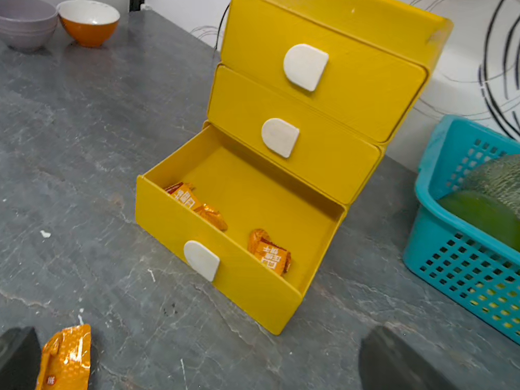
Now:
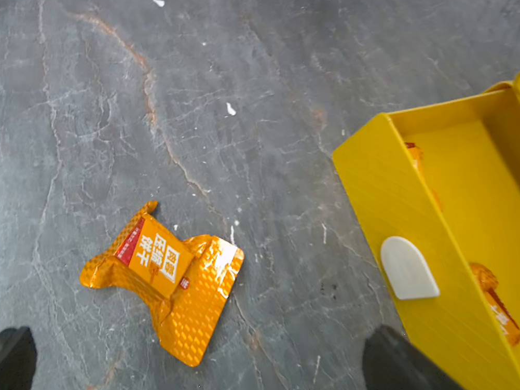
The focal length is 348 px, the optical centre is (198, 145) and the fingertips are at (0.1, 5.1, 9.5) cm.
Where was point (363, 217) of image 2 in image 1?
[172, 247]
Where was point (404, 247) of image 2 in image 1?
[192, 246]
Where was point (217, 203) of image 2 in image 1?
[59, 306]
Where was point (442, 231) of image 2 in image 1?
[204, 224]
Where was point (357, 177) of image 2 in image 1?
[154, 224]
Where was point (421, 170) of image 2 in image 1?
[192, 196]
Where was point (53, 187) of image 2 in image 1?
out of view
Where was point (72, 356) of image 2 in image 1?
out of view
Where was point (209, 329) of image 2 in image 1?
out of view
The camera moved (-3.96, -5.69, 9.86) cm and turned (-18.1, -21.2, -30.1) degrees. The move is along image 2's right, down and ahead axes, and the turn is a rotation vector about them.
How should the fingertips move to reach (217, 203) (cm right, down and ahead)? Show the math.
Same point in image 1: (59, 306)
Lens distortion: small, but non-square pixels can throw off triangulation
Estimated depth ≈ 25.5 cm
Right of the camera ≈ 1.3 cm
Down from the camera ≈ 4.0 cm
From the fingertips = (right, down, depth) - fingertips = (1.3, 4.0, 25.5) - (0.1, 5.1, 9.5) = (1.2, -1.1, 16.0) cm
Is that point where the fingertips would close? no
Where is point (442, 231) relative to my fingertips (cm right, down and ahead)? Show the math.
Same point in image 1: (204, 224)
Lens distortion: small
Corrected for the turn = (204, 224) rotated by (18.1, 21.2, 30.1) degrees = (319, 145)
Disparity in x = 319 - 442 = -123 px
Pixels from centre = 319 - 198 = 121 px
Depth = (focal length · move right - pixels from centre · move ahead) / disparity = (348 · (-3.96) - 121 · 9.86) / (-123) = (-1378.08 - 1193.06) / (-123) = -2571.14 / (-123) = 20.9 cm
Right of the camera ≈ 14.7 cm
Down from the camera ≈ 4.8 cm
From the fingertips = (right, down, depth) - fingertips = (14.7, 4.8, 20.9) - (0.1, 5.1, 9.5) = (14.6, -0.3, 11.4) cm
Is that point where the fingertips would close? no
